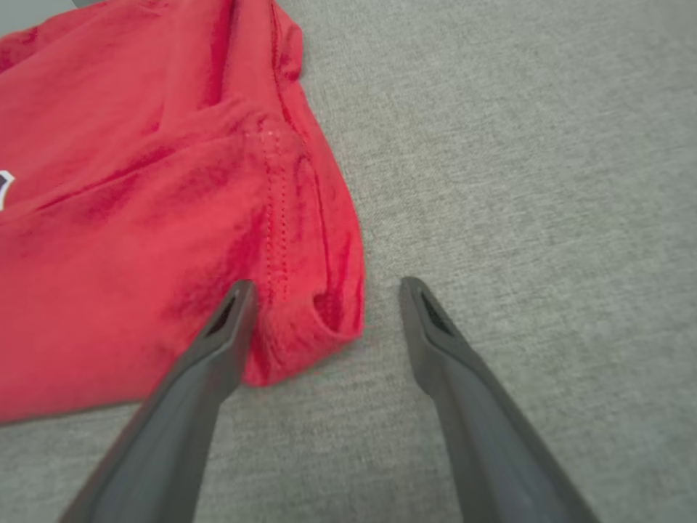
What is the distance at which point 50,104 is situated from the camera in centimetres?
15.5

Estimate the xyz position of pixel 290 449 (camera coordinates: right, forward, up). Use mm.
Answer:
(-15, 90, -48)

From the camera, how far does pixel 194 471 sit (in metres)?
0.065

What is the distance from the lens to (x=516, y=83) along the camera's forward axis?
143mm

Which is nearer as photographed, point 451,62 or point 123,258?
point 123,258

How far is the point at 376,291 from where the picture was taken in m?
0.107

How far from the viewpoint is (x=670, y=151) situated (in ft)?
0.402

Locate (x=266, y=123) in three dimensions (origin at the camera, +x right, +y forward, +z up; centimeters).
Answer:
(-2.7, 11.7, 4.6)

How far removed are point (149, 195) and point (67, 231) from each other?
0.107ft

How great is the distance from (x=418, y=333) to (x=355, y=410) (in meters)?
0.026

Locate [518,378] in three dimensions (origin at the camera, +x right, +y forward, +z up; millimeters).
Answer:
(42, 94, -29)

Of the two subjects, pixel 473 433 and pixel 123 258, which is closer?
pixel 473 433

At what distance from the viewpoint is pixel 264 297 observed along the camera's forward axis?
100 mm

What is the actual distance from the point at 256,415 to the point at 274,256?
44 millimetres

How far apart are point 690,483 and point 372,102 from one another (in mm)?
146

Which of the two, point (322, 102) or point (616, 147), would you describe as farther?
point (322, 102)

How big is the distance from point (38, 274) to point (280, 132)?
9.4cm

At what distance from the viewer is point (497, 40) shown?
0.158 meters

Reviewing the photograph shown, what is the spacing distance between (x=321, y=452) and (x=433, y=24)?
18.3cm

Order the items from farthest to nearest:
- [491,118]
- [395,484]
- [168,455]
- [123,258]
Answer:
1. [491,118]
2. [123,258]
3. [395,484]
4. [168,455]

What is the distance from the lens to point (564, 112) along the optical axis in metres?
0.134

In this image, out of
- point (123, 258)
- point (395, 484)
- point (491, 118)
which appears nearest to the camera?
point (395, 484)

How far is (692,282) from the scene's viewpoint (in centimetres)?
10.2
